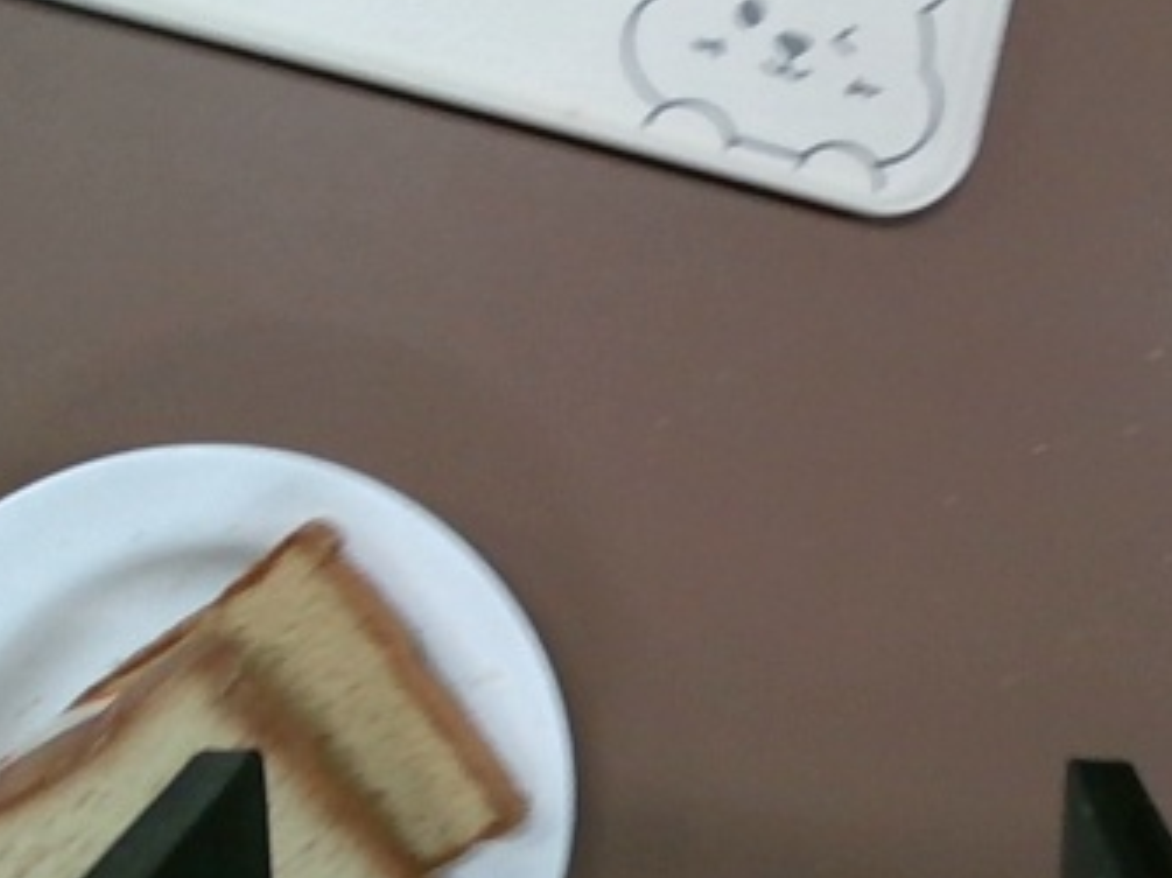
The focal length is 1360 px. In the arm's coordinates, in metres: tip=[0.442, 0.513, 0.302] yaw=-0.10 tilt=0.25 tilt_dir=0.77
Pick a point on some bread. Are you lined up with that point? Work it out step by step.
Bread: pixel (8, 851)
Spot straight below the gripper: (586, 540)
Error right in the image ≈ -0.160 m
Error up in the image ≈ -0.072 m
Image right, in the arm's axes = (cos(yaw), sin(yaw)) = (cos(-0.10), sin(-0.10)) = (0.995, -0.100)
Image up, in the arm's axes = (-sin(yaw), cos(yaw)) = (0.100, 0.995)
Move = error right * image right + error up * image up = -0.160 * (0.995, -0.100) + (-0.072) * (0.100, 0.995) = (-0.166, -0.056) m
Goal = tip + move = (0.442, 0.513) + (-0.166, -0.056) = (0.276, 0.457) m
Distance to move = sqrt((-0.166)^2 + (-0.056)^2) = 0.175 m
Lined up (within 0.02 m)? 0.175 >= 0.02, so no
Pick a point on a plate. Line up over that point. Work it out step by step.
Plate: pixel (103, 554)
Spot straight below the gripper: (586, 540)
Error right in the image ≈ -0.150 m
Error up in the image ≈ 0.002 m
Image right, in the arm's axes = (cos(yaw), sin(yaw)) = (cos(-0.10), sin(-0.10)) = (0.995, -0.100)
Image up, in the arm's axes = (-sin(yaw), cos(yaw)) = (0.100, 0.995)
Move = error right * image right + error up * image up = -0.150 * (0.995, -0.100) + 0.002 * (0.100, 0.995) = (-0.149, 0.017) m
Goal = tip + move = (0.442, 0.513) + (-0.149, 0.017) = (0.293, 0.530) m
Distance to move = sqrt((-0.149)^2 + 0.017^2) = 0.150 m
Lined up before the move (within 0.02 m)? 0.150 >= 0.02, so no
